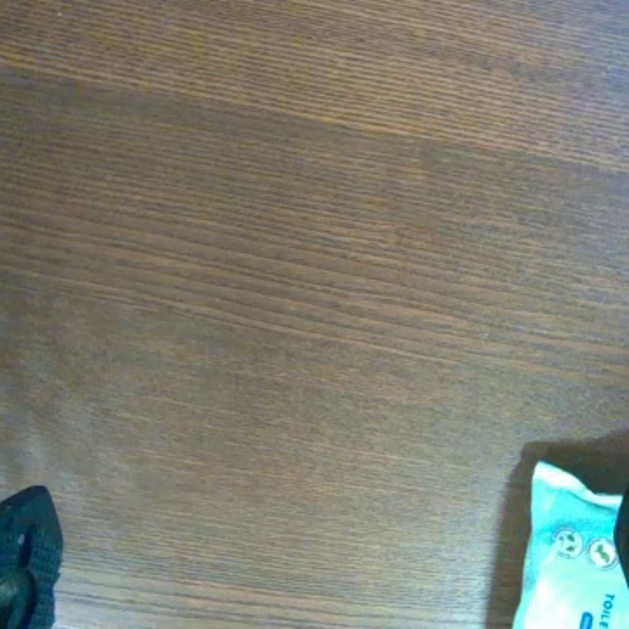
Q: Vertically, in the gripper's view, how far is the pale teal pouch at x=575, y=587 from the jaws' center line, in mm? Number only. Positive means down.
A: 165
Q: At what distance from the camera does the pale teal pouch at x=575, y=587 appear, in mm? Number only.
A: 272
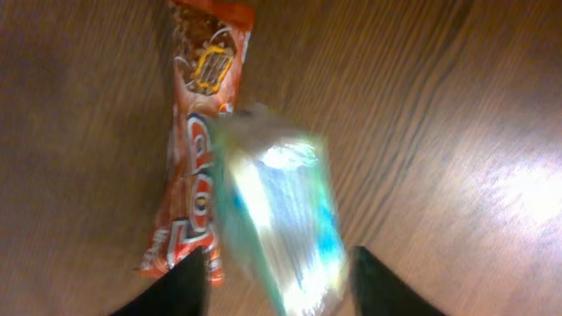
Q: Vertically, in the gripper's view, how far is the red snack wrapper at x=213, y=25 from the jaws' center line, in mm? Number only. Count down as positive.
A: -72
Q: At what distance from the camera does the red snack wrapper at x=213, y=25 appear, in mm? Number only.
A: 165
